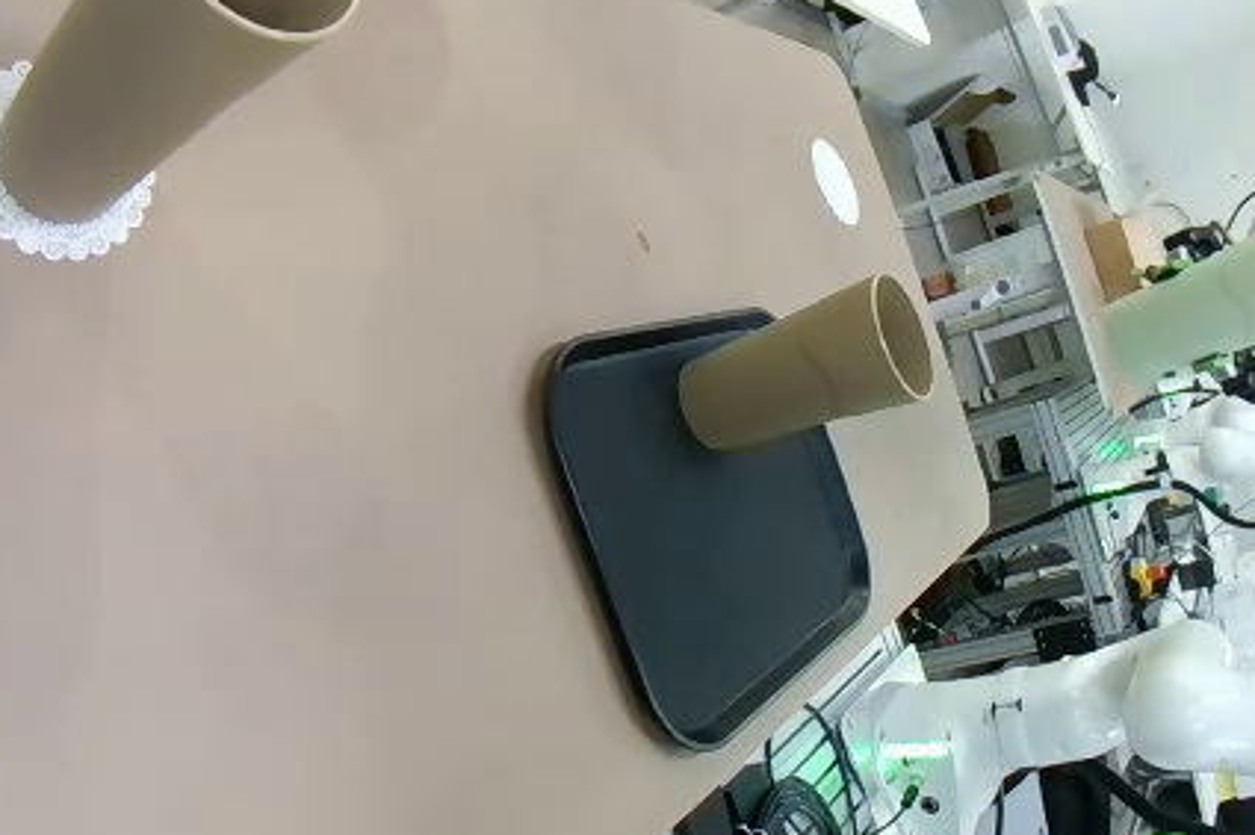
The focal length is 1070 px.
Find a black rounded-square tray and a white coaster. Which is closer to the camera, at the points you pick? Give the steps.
Black rounded-square tray: pixel (730, 570), depth ≈ 73.4 cm
White coaster: pixel (54, 240), depth ≈ 35.3 cm
Compare the depths: 35.3 < 73.4
Closer to the camera: white coaster
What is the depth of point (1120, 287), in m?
2.549
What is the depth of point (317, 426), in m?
0.462
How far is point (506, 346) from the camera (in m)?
0.586
